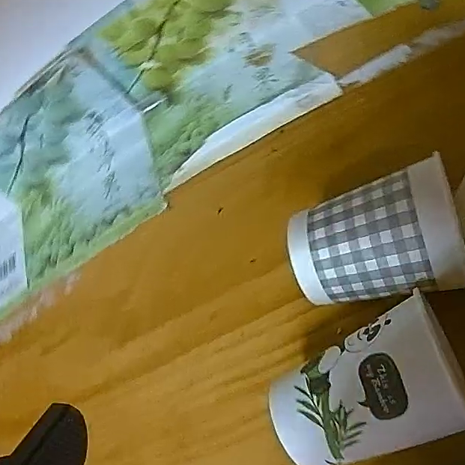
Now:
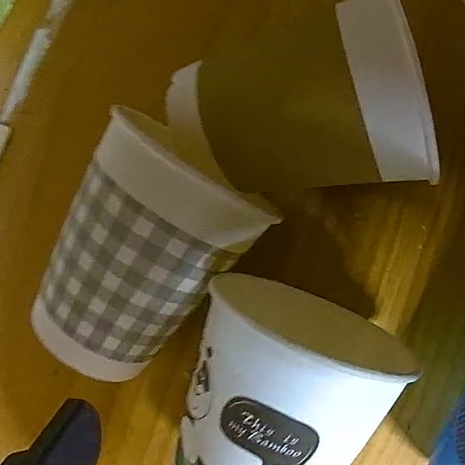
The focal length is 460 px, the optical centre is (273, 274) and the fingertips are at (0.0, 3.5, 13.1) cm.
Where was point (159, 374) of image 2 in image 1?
[330, 314]
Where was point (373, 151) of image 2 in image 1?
out of view
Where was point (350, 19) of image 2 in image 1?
out of view
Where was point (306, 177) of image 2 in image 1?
out of view
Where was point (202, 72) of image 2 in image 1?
out of view
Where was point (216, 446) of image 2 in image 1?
[346, 372]
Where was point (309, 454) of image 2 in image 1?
[392, 416]
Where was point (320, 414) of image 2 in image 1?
[419, 398]
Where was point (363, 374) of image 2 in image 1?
[458, 395]
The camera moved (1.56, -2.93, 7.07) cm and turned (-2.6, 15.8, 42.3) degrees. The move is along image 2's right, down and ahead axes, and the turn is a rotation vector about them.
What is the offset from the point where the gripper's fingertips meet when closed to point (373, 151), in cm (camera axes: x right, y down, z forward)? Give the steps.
Match in image 1: out of view, so can't triangulate
Depth by eye ≈ 13.1 cm
Right of the camera ≈ 3.0 cm
Down from the camera ≈ -3.6 cm
From the fingertips = (right, down, depth) - fingertips = (3.0, -3.6, 13.1) - (0.0, 3.5, 13.1) = (3.0, -7.1, 0.0) cm
Between the fingers? no
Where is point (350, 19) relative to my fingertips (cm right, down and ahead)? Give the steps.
Match in image 1: out of view, so can't triangulate
Depth by eye ≈ 11.8 cm
Right of the camera ≈ 2.2 cm
Down from the camera ≈ -7.4 cm
From the fingertips = (right, down, depth) - fingertips = (2.2, -7.4, 11.8) - (0.0, 3.5, 13.1) = (2.2, -10.9, -1.3) cm
Between the fingers? no
